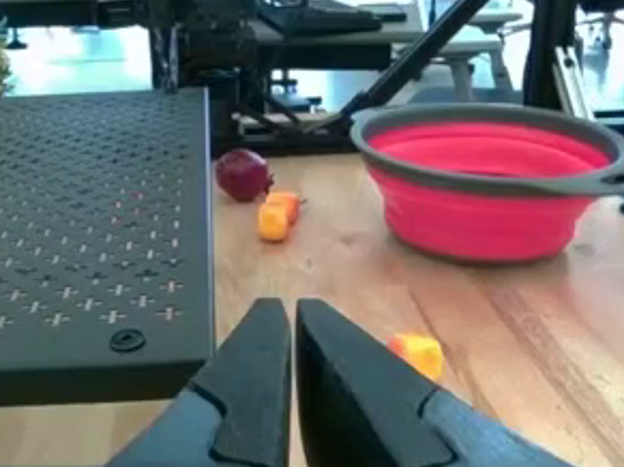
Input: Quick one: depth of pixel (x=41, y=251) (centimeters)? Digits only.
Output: 23
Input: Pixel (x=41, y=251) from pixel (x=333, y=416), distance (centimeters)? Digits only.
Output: 18
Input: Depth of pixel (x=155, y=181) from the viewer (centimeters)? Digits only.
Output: 29
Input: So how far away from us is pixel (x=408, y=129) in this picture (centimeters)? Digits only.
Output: 64
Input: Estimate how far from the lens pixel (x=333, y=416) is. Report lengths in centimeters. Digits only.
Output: 8
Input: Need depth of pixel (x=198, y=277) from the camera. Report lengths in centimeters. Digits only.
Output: 21
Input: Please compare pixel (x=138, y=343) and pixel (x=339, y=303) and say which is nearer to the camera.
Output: pixel (x=138, y=343)
